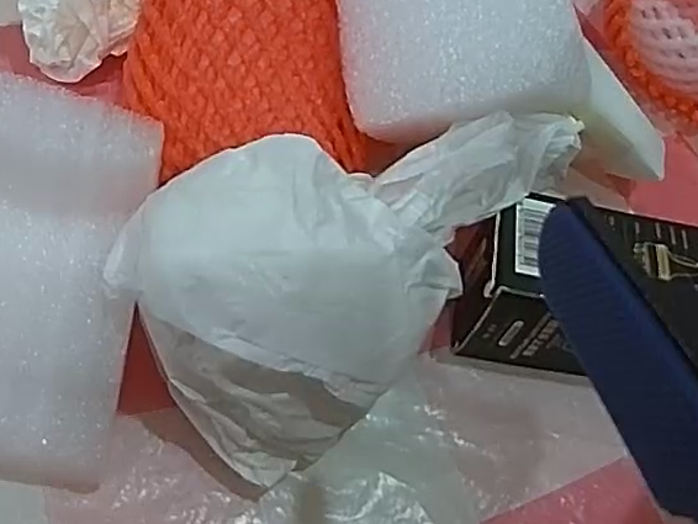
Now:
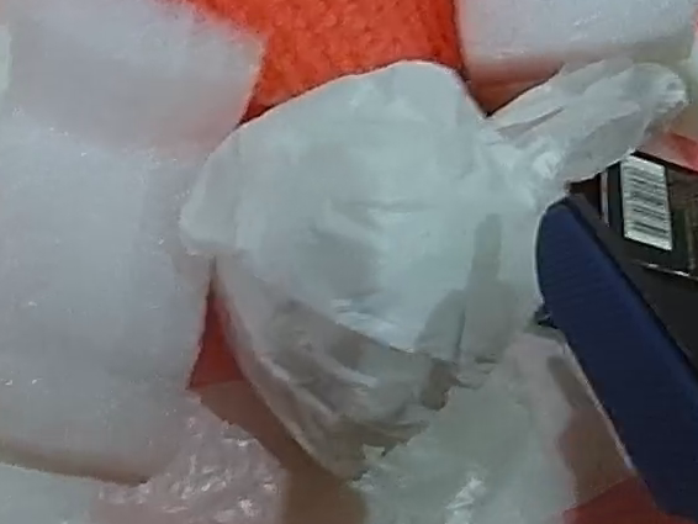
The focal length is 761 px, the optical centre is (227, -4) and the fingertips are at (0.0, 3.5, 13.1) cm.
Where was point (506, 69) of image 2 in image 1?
[393, 133]
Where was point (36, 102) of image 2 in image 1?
out of view
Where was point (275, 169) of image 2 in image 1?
[166, 229]
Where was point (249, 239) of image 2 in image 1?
[147, 285]
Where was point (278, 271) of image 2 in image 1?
[167, 309]
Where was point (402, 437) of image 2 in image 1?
[311, 450]
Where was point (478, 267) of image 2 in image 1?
[339, 302]
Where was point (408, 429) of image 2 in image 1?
[314, 443]
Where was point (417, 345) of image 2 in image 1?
[289, 366]
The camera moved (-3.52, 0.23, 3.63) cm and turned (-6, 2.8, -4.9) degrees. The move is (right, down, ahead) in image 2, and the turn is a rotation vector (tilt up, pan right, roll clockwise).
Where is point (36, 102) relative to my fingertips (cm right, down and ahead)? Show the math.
Match in image 1: out of view, so can't triangulate
Estimated depth: about 15.3 cm
Right of the camera: about -4.0 cm
Down from the camera: about 2.2 cm
From the fingertips = (right, down, depth) - fingertips = (-4.0, 2.2, 15.3) - (0.0, 3.5, 13.1) = (-4.0, -1.3, 2.2) cm
Between the fingers? no
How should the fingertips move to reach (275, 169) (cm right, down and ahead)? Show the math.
Match in image 1: (166, 229)
Lens distortion: small
Without the rotation = (166, 229) rotated by (6, -2.8, 4.9) degrees = (114, 138)
Parallax in x = 114 - 275 = -161 px
Pixels from centre = 114 - 227 = -113 px
Depth = (focal length * move right - pixels from centre * move ahead) / parallax = (761 * (-3.52) - (-113) * 3.63) / (-161) = (-2678.72 - (-410.19)) / (-161) = -2268.53 / (-161) = 14.1 cm
Right of the camera = (x - centre x) * depth / focal length = (275 - 227) * 14.1 / 761 = 0.9 cm
Down from the camera = (y - centre y) * depth / focal length = (169 - (-4)) * 14.1 / 761 = 3.2 cm
From the fingertips = (right, down, depth) - fingertips = (0.9, 3.2, 14.1) - (0.0, 3.5, 13.1) = (0.9, -0.3, 1.0) cm
Between the fingers? maybe
